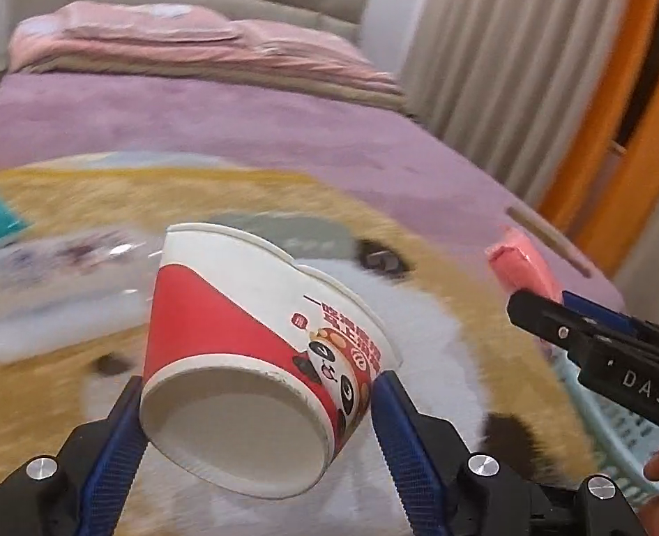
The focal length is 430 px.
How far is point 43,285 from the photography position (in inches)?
6.66

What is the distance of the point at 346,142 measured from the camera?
1.278m

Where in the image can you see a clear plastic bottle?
(48, 295)

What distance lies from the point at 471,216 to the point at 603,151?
3.616 feet

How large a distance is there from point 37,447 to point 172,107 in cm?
111.3

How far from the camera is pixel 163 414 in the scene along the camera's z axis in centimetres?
9.4

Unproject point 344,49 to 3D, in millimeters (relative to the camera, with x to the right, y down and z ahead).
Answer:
(101, -1028, 1854)

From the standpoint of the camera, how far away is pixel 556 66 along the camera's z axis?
1.764 meters

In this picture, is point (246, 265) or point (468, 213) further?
point (468, 213)

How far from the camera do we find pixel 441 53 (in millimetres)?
2341

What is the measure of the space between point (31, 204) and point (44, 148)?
596 mm

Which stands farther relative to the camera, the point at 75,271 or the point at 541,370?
the point at 541,370

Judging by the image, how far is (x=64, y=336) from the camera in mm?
190

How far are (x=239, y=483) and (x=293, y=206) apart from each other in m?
0.300

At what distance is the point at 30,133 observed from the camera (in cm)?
73.9

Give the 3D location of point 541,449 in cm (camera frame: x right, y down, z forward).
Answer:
(15.1, 12.2, 25.3)

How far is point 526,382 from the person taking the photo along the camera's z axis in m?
0.303

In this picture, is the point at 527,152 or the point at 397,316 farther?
the point at 527,152
